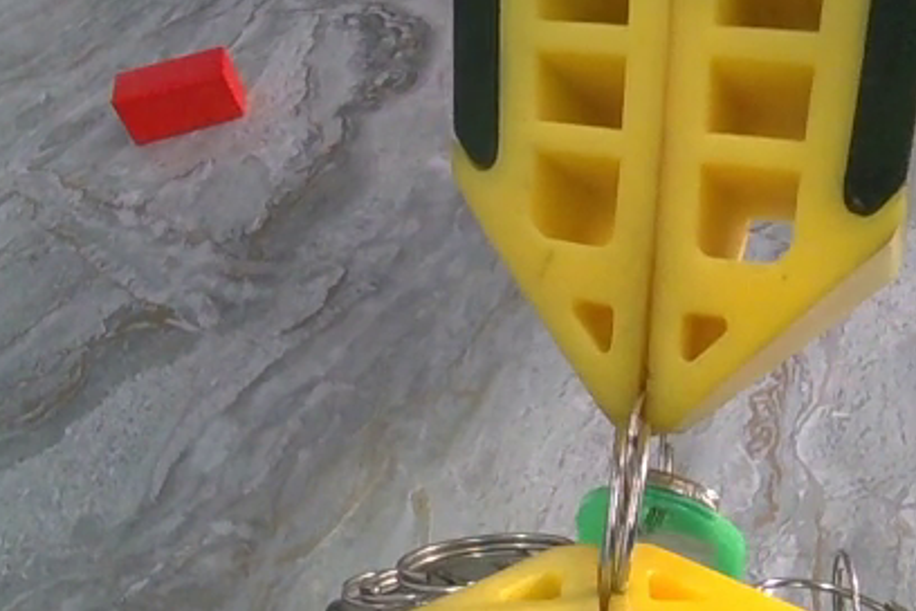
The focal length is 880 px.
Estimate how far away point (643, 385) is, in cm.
10.1
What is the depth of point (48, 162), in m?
0.47
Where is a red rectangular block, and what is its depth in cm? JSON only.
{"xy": [182, 95], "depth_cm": 46.4}
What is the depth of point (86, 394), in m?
0.36
